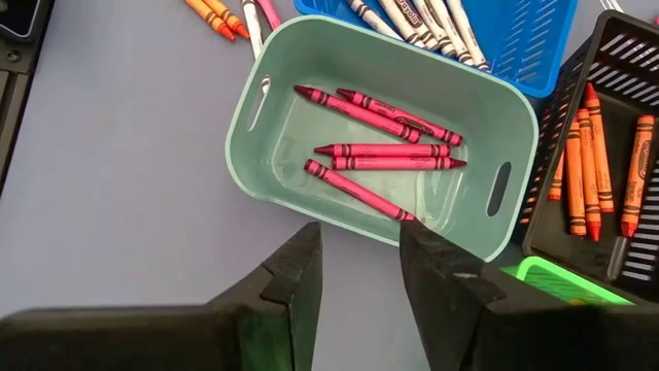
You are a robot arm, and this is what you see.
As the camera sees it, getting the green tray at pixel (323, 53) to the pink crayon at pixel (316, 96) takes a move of 0.5cm to the left, 2.1cm down and 2.0cm forward.
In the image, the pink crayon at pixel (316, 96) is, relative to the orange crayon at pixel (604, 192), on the left.
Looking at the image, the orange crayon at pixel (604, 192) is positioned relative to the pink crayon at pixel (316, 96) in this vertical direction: down.
